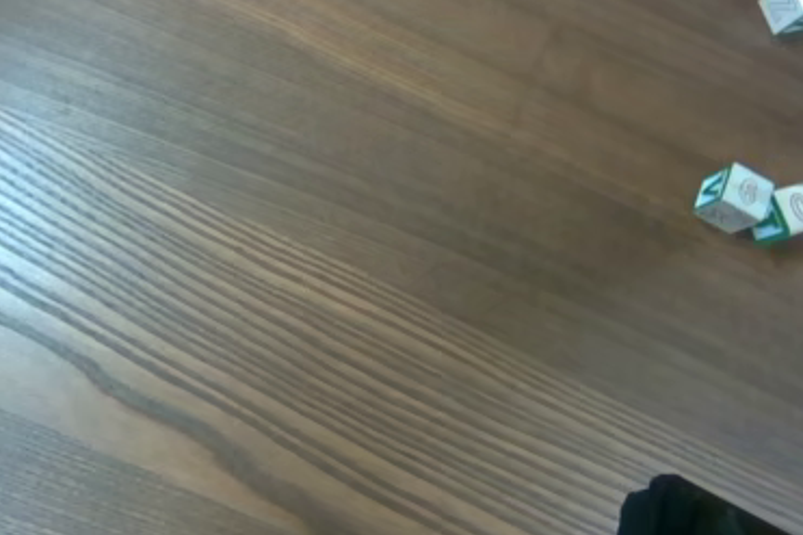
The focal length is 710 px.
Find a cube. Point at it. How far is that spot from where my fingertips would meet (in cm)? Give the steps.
Where the fingertips would meet: pixel (297, 516), depth ≈ 9.5 cm
Cube: pixel (732, 193), depth ≈ 43.7 cm
Forward = object depth - fingertip depth = 43.7 - 9.5 = 34.2 cm
Right of the fingertips ≈ 26.9 cm
Down from the fingertips ≈ -8.0 cm
Distance = √(forward² + right² + down²) = √(34.2² + 26.9² + (-8.0)²) = 44.2 cm
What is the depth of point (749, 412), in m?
0.435
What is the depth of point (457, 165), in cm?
44.7
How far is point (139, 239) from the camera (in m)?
0.406
